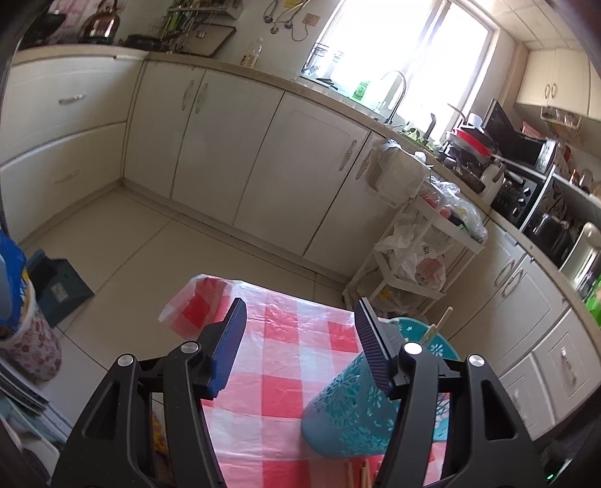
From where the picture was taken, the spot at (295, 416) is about 8.7 inches away.
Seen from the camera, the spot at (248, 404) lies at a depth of 8.3 inches.
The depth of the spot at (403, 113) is 48.1 inches.
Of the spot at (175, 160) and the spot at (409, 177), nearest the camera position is the spot at (409, 177).
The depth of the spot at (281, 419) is 8.3 inches.
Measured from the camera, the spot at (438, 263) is 35.3 inches away.
